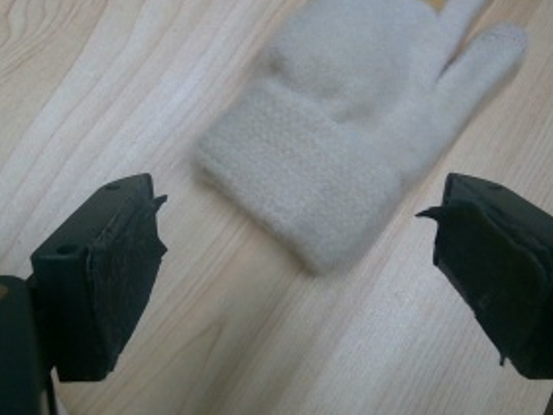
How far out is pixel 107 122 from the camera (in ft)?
0.592

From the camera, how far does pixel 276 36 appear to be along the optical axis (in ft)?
0.576

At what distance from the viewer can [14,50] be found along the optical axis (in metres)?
0.185

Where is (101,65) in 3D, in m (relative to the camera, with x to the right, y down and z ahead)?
(-0.078, -0.063, 0.189)

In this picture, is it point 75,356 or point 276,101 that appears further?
point 276,101

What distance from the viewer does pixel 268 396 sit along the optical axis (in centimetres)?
15.7

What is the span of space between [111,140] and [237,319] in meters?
0.091

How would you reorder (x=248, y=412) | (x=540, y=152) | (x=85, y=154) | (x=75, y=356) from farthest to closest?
(x=540, y=152)
(x=85, y=154)
(x=248, y=412)
(x=75, y=356)

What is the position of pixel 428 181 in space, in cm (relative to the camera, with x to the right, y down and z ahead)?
(6.8, -1.1, 19.3)

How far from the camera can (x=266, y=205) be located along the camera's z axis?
6.41 inches

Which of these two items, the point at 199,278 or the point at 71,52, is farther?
the point at 71,52

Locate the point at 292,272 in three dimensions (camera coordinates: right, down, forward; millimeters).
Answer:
(6, 26, 173)

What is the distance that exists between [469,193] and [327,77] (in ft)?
0.308

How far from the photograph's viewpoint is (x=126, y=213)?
0.280 ft

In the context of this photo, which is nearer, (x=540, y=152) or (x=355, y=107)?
(x=355, y=107)

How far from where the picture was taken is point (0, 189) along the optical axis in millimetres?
166

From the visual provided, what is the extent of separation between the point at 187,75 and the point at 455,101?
124 millimetres

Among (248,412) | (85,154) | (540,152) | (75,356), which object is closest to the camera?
(75,356)

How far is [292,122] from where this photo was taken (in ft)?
0.557

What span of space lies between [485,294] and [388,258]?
0.305ft

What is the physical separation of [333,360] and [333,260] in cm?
3.9

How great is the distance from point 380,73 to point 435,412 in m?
0.139

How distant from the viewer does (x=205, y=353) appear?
0.521 feet
